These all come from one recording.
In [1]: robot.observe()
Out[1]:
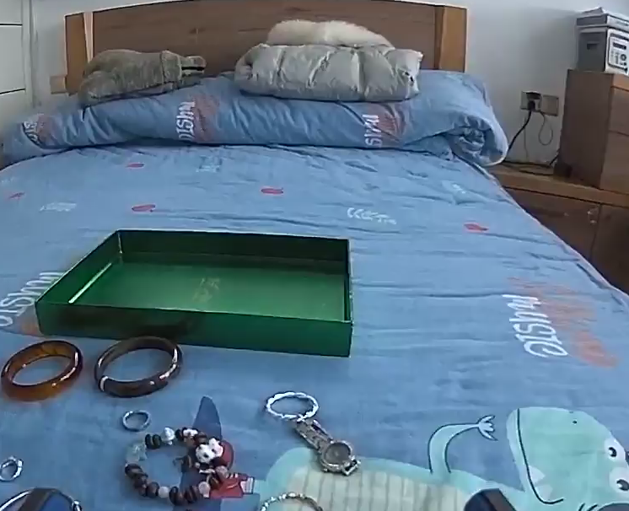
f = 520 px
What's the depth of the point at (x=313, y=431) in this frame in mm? 346
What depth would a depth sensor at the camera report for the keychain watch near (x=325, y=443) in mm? 337
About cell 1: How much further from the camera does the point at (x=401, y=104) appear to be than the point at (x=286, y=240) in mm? 850
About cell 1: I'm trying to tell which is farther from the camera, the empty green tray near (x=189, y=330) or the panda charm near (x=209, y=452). empty green tray
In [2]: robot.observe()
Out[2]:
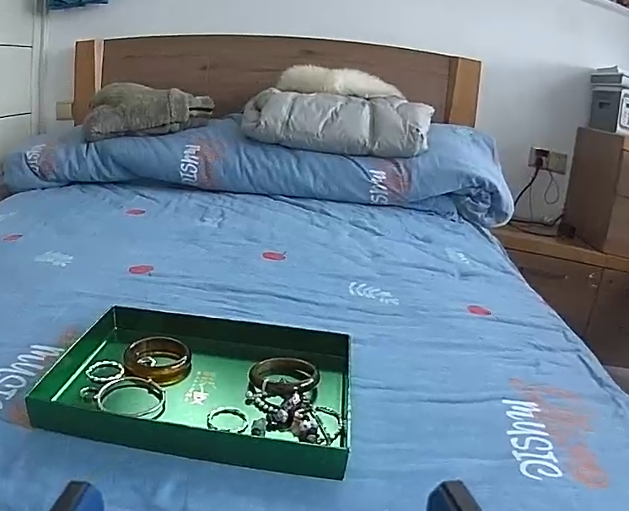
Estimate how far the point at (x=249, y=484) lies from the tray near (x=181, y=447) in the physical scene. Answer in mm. 68
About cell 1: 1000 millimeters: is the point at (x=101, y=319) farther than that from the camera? No
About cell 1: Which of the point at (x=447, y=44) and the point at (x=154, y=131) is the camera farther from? point at (x=447, y=44)
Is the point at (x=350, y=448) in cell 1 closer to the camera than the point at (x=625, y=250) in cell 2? Yes
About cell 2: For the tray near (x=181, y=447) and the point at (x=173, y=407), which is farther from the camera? point at (x=173, y=407)
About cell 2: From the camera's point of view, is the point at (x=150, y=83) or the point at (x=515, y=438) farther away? point at (x=150, y=83)
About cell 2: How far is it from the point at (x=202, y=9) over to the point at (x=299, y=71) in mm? 575
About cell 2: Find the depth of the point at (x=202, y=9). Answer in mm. 1831
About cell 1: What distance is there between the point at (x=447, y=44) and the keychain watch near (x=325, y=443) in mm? 1809
